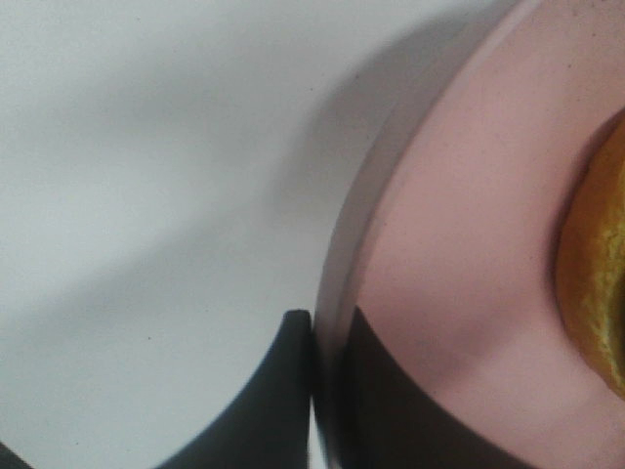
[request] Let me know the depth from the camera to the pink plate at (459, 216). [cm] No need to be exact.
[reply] Approx. 13 cm.
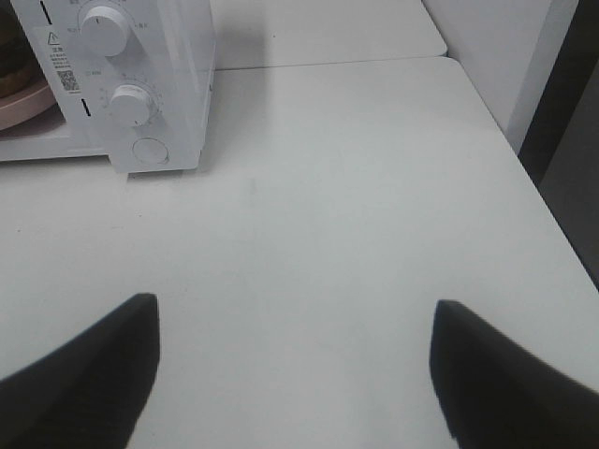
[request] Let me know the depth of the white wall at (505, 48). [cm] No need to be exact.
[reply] Approx. 55 cm.
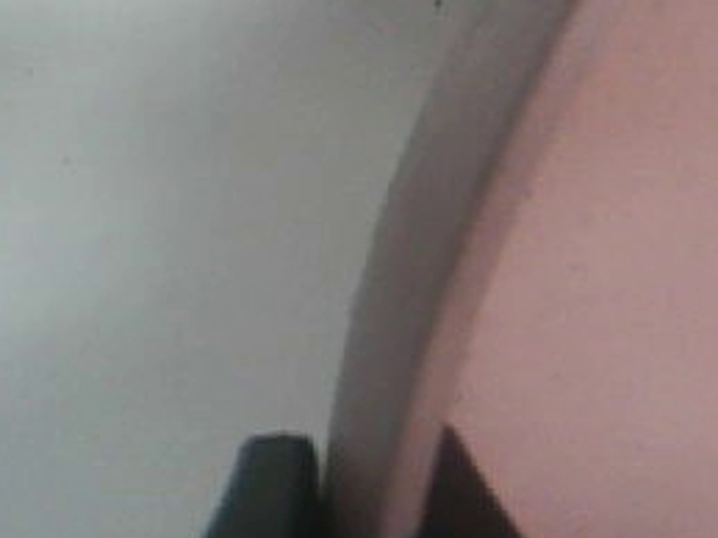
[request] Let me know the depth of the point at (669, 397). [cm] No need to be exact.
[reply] Approx. 13 cm.
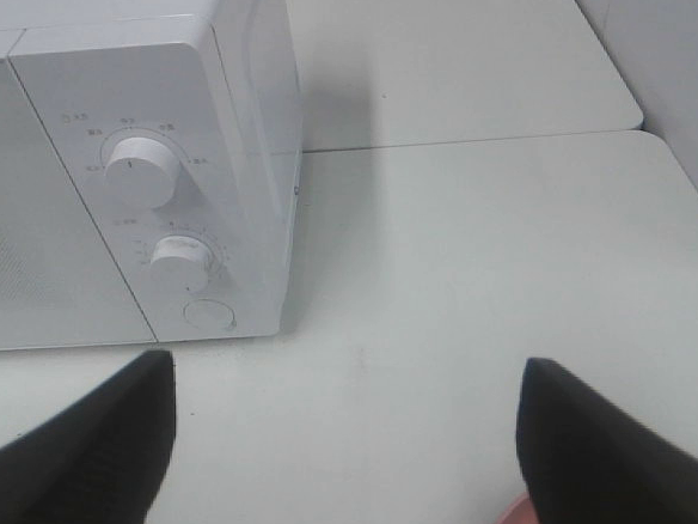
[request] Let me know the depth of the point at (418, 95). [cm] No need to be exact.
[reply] Approx. 66 cm.
